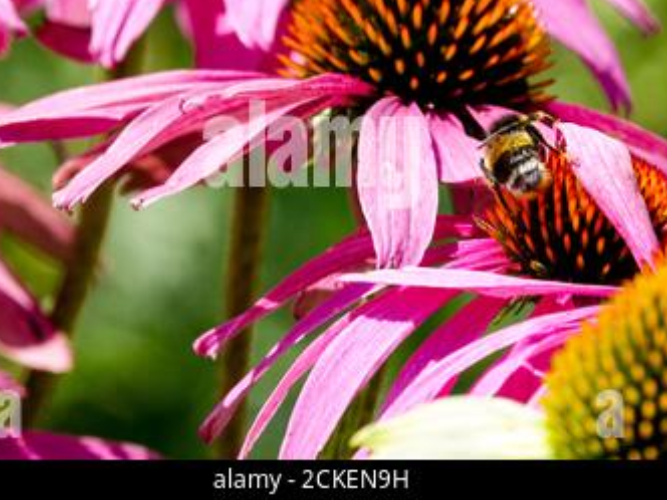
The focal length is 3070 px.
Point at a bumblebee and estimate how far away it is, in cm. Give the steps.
Location: (517, 153)
Edges: (515, 115), (519, 195)
Apparent span = sqrt((519 - 515)**2 + (195 - 115)**2) = 80 px
Physical span ~ 1.1 cm
Depth = focal length * physical span / apparent span = 3070 * 1.1 / 80 = 42.2 cm
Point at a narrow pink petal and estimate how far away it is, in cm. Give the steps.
Location: (479, 282)
Edges: (342, 276), (617, 290)
Apparent span = sqrt((617 - 342)**2 + (290 - 276)**2) = 275 px
Physical span ~ 3.5 cm
Depth = focal length * physical span / apparent span = 3070 * 3.5 / 275 = 39.1 cm
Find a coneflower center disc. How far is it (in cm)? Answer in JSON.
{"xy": [422, 13], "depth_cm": 46.7}
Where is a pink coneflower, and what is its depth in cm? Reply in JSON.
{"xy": [392, 69], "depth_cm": 46.5}
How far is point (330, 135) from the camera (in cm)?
45.3
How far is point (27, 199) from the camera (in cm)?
53.4
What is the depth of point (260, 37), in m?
0.457
